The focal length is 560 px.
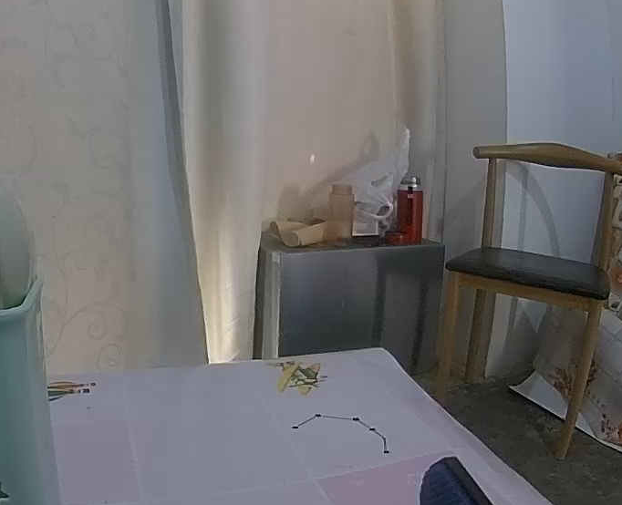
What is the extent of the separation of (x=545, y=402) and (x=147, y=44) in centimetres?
145.3

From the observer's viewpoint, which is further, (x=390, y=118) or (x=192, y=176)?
(x=390, y=118)

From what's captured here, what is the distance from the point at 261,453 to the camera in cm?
32.1

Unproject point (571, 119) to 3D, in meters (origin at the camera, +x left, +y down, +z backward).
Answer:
(-0.887, -0.452, -1.693)

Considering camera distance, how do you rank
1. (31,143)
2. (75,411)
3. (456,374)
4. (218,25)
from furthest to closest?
(456,374) > (218,25) > (31,143) > (75,411)

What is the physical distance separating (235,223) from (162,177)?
0.226m

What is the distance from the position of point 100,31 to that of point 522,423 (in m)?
1.466

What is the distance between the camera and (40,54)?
112.4 centimetres

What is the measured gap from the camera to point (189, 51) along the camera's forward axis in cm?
136.8

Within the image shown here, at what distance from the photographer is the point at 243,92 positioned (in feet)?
4.620

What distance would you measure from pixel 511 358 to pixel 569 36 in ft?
3.584

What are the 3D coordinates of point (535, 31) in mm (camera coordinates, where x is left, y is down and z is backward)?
(-738, -701, -1575)

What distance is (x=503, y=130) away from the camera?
1569 millimetres

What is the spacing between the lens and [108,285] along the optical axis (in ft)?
4.132

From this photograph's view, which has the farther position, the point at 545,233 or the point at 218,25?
the point at 545,233

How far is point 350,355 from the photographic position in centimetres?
49.0

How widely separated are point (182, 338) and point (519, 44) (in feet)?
4.329

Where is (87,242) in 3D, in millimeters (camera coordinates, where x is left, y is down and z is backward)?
(516, -30, -1221)

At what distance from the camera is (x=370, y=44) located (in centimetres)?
166.8

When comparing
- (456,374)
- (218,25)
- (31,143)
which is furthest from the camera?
(456,374)

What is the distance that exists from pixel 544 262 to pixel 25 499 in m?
1.514

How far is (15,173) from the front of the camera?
112.6 cm
